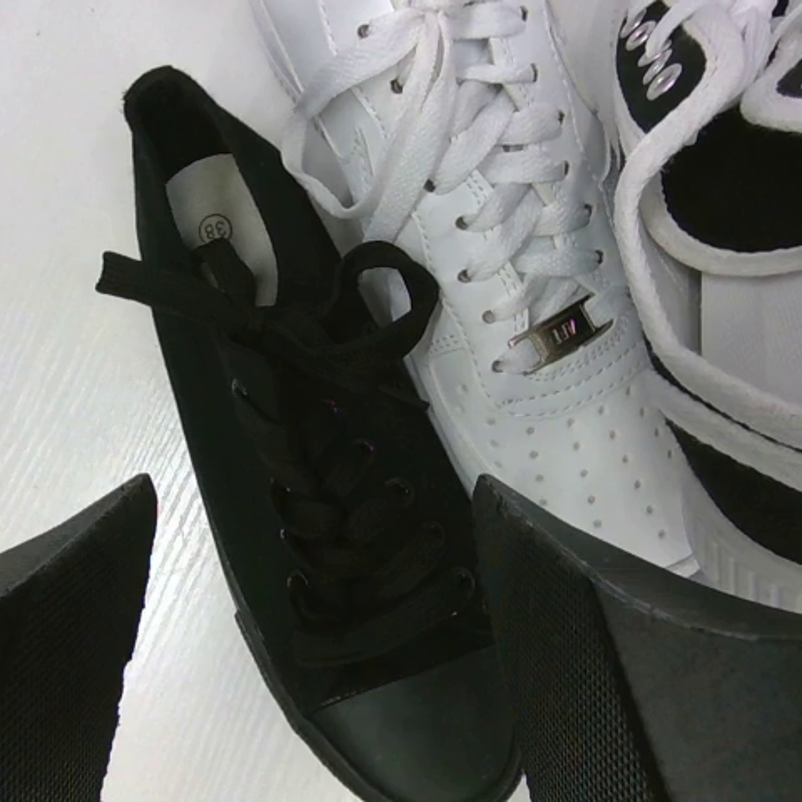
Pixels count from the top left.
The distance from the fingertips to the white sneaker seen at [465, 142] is 9 centimetres.
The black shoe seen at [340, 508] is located 5 centimetres from the end effector's fingertips.
